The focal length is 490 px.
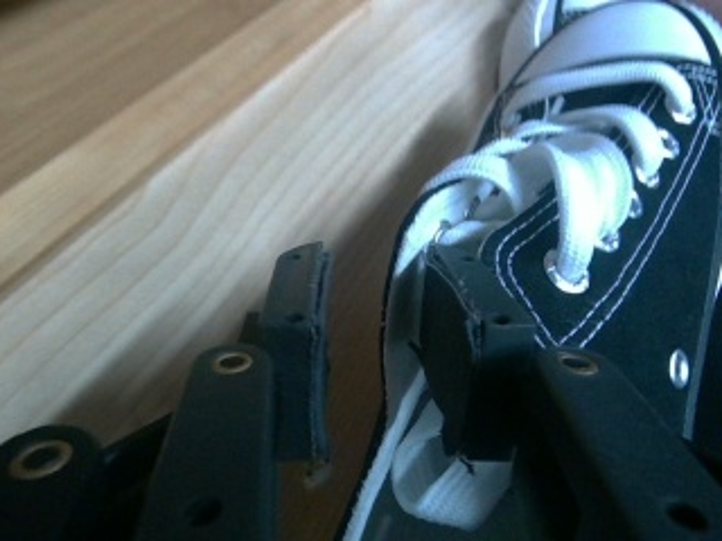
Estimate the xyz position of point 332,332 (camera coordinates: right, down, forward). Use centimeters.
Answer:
(-1.0, 2.0, 16.1)

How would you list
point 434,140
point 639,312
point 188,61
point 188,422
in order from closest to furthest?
point 188,422 → point 639,312 → point 188,61 → point 434,140

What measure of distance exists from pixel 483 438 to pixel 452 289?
0.03 meters

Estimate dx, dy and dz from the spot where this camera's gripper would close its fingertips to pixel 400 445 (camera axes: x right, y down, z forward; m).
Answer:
(0.005, 0.028, -0.016)

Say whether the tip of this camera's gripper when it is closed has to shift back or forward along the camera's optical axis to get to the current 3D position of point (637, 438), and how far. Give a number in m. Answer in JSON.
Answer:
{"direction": "back", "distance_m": 0.054}

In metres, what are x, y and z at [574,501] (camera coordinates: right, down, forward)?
(0.026, 0.028, 0.062)

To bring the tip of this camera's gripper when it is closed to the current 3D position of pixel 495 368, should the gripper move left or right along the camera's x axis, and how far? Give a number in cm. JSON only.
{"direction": "right", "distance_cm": 1.8}

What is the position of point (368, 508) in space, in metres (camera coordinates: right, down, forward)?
(0.001, 0.046, 0.094)

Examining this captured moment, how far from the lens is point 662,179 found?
0.406ft

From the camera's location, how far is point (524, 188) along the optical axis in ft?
0.38

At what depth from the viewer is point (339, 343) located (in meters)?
0.16

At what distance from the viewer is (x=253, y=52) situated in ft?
0.62

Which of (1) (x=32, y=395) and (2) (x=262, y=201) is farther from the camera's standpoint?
(2) (x=262, y=201)

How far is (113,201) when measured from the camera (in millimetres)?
146

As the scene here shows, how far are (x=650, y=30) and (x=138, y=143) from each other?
0.556ft

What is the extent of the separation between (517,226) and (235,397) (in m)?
0.07

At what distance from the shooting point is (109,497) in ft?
0.19

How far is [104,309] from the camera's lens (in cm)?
13.6

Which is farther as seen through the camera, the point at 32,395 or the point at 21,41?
the point at 21,41

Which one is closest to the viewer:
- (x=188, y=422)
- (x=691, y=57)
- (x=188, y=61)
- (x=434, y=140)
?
(x=188, y=422)

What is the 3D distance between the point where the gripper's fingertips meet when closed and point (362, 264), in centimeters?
6.4

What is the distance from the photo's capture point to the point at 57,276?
0.443 feet

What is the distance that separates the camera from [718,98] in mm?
148

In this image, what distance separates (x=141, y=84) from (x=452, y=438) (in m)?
0.16

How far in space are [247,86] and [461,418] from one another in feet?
0.50

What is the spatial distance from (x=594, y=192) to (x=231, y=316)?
0.10 metres

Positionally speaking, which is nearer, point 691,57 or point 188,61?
point 691,57
